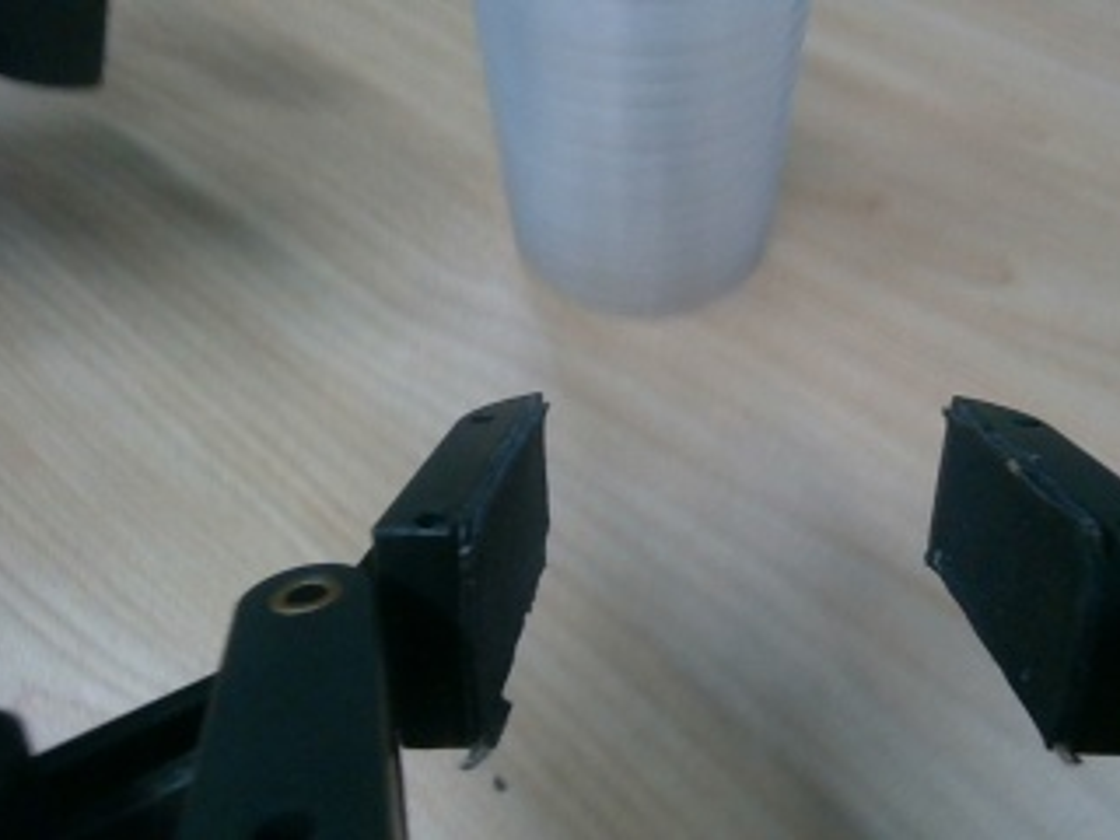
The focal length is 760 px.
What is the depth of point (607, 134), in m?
0.152
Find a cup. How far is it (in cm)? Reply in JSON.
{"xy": [638, 85], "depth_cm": 14.1}
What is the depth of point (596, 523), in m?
0.164
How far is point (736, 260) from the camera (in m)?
0.193
